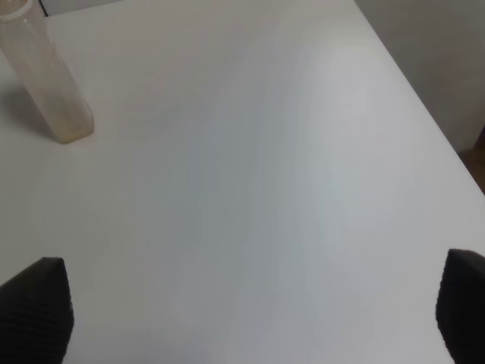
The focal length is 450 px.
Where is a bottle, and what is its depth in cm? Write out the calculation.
Location: (48, 80)
Edge pixels: (20, 79), (62, 59)
Apparent size = √((62 − 20)² + (79 − 59)²) = 47 px
Real size ≈ 4.3 cm
Distance from the camera = focal length × real size / apparent size = 450 × 4.3 / 47 = 41.2 cm
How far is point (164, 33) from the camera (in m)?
0.593
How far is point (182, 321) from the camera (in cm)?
34.9
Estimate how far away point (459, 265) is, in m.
0.113
